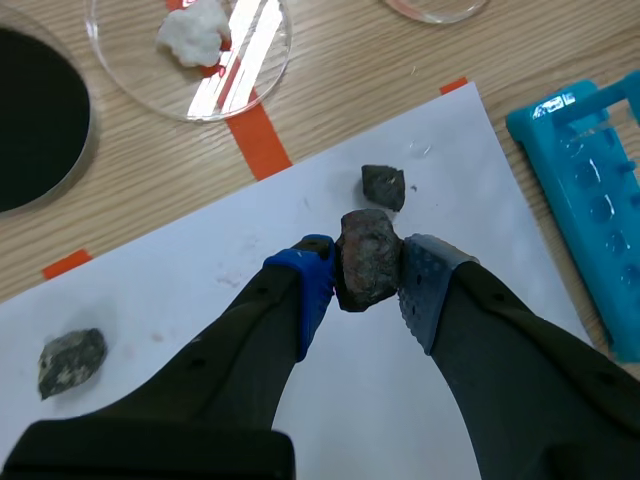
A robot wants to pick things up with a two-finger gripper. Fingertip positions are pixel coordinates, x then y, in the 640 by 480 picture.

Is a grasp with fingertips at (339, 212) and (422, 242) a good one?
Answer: No

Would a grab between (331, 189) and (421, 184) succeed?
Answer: Yes

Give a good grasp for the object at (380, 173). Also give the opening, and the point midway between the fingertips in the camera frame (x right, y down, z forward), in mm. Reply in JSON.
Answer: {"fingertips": [[355, 148], [399, 233]], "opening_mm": 49, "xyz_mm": [27, -28, 201]}

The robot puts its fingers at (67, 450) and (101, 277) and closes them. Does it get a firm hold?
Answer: Yes

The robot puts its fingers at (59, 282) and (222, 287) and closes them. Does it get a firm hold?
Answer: No

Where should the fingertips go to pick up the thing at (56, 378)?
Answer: [[23, 366], [131, 355]]

